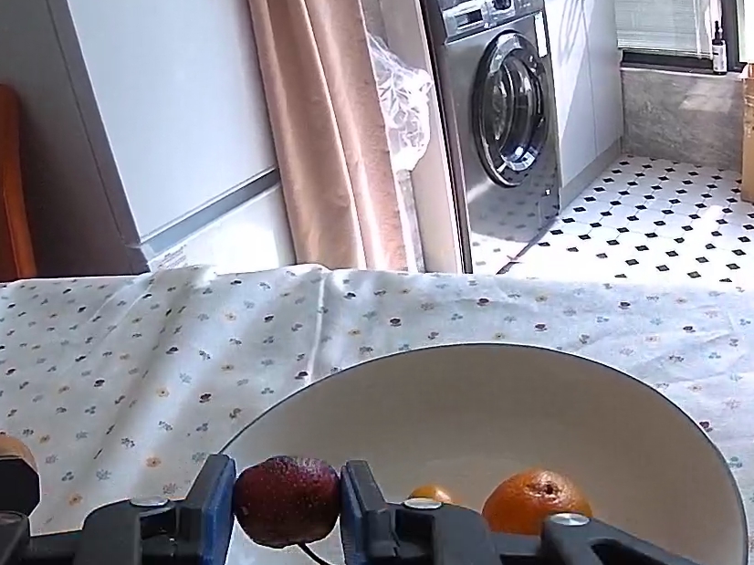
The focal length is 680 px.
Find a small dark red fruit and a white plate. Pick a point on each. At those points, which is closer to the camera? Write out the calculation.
Small dark red fruit: at (284, 498), depth ≈ 12.4 cm
White plate: at (456, 416), depth ≈ 29.4 cm
Depths: 12.4 < 29.4
Answer: small dark red fruit
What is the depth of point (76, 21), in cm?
89.7
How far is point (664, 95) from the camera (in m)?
2.279
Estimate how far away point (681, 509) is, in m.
0.210
